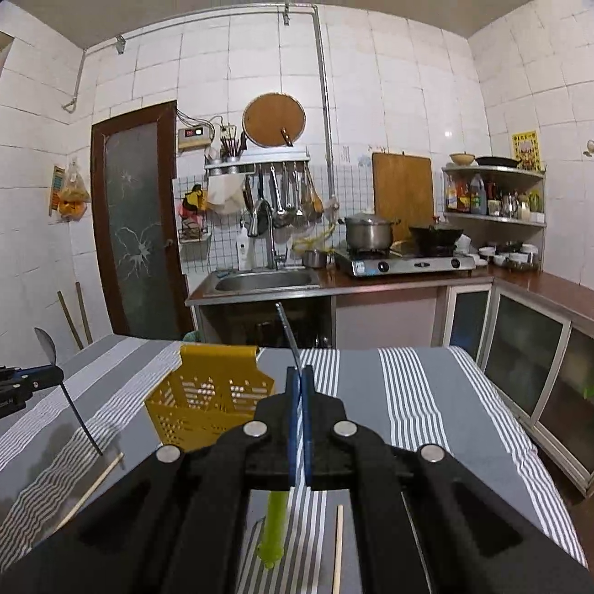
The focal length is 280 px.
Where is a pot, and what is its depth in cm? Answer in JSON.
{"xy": [368, 231], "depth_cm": 129.5}
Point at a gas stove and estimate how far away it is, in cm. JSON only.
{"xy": [406, 263], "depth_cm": 124.2}
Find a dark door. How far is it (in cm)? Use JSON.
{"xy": [137, 220], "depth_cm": 153.9}
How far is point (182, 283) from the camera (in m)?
1.678
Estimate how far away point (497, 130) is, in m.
1.437
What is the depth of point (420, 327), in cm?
133.9
